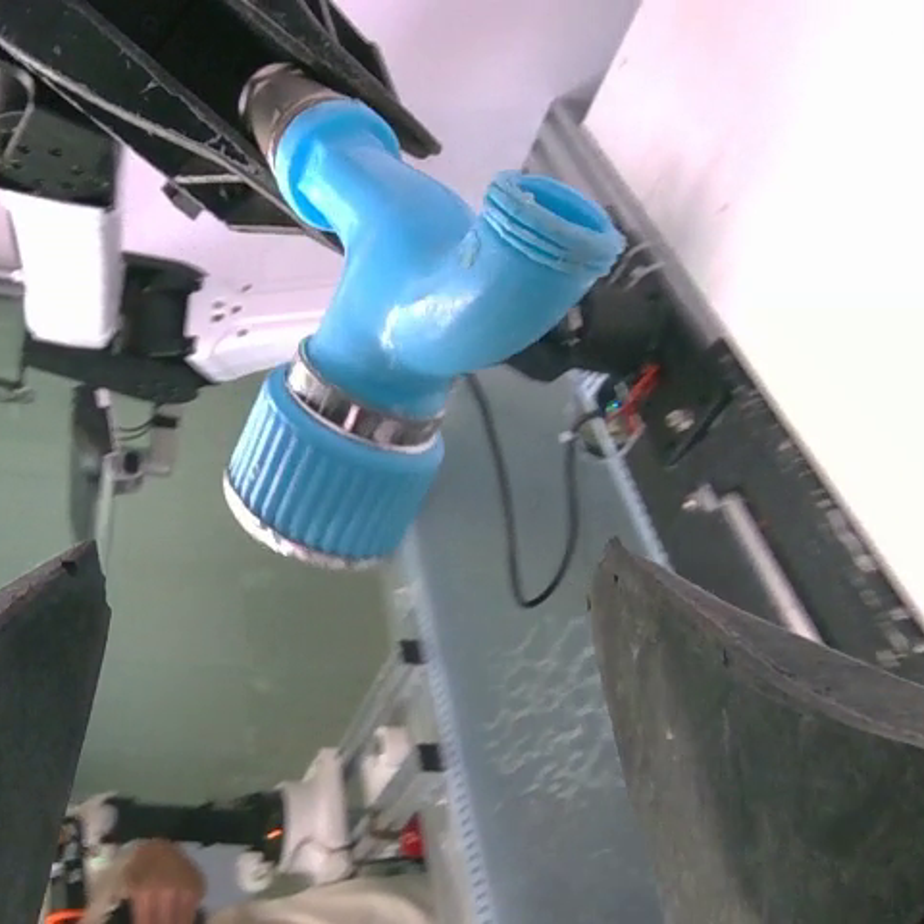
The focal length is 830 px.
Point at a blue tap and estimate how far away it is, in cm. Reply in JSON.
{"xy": [462, 280], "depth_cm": 12.3}
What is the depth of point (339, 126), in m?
0.174
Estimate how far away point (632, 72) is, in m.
0.659
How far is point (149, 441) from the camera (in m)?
0.971
